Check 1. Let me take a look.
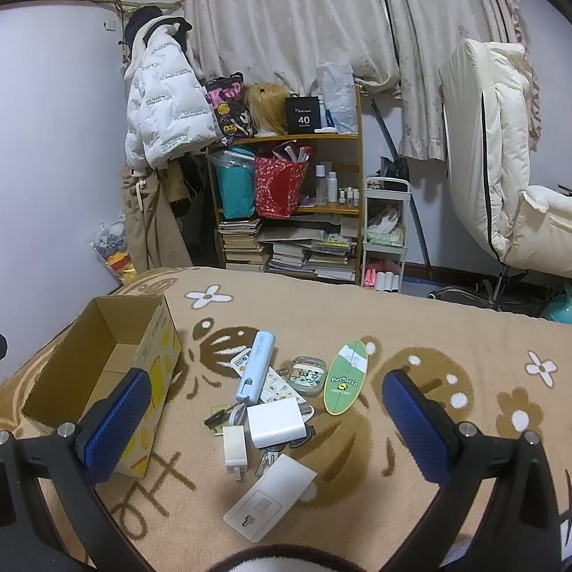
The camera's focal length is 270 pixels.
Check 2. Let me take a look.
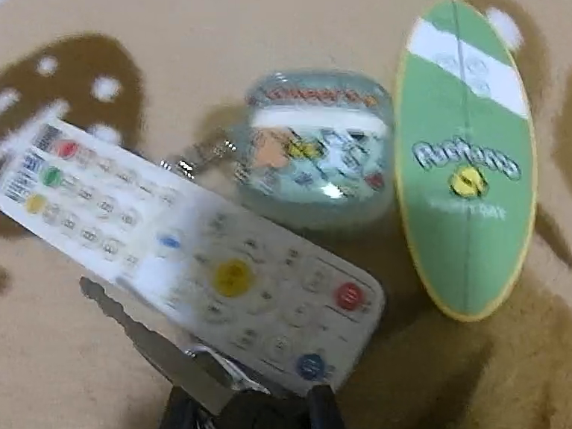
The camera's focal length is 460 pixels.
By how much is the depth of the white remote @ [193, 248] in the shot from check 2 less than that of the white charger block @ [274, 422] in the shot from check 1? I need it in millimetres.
144 millimetres
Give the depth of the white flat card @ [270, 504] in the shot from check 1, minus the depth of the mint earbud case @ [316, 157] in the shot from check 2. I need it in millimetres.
85 millimetres
